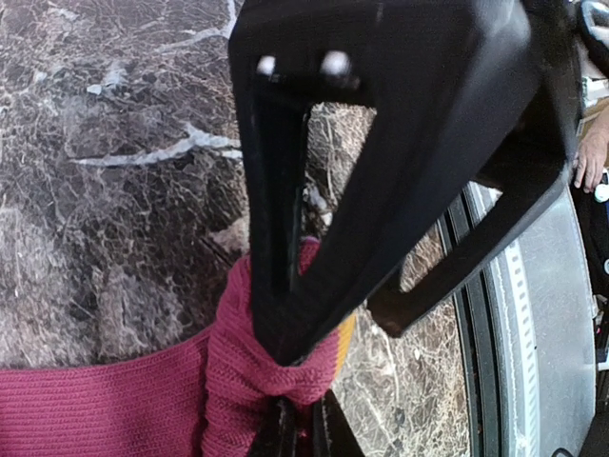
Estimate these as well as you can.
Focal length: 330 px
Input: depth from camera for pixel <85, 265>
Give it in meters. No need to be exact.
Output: Its depth is about 0.09 m.
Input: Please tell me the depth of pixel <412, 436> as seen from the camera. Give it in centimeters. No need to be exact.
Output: Pixel <412, 436> sits about 13 cm away.
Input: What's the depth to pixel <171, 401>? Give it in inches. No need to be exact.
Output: It's about 3 in away.
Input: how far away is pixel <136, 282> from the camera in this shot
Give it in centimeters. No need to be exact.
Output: 9 cm or so.
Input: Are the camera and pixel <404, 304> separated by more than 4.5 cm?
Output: yes
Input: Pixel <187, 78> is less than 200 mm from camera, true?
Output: yes
